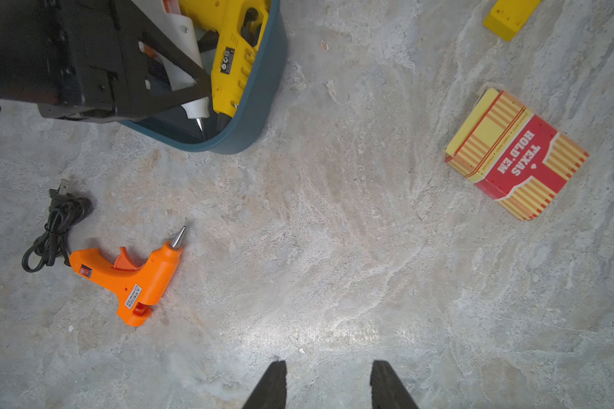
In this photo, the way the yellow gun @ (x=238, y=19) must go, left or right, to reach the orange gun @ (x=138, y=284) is left.
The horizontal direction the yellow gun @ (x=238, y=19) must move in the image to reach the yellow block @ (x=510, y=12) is right.
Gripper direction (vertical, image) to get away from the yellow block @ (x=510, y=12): down.
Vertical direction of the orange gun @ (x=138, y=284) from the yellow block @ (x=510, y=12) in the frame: down
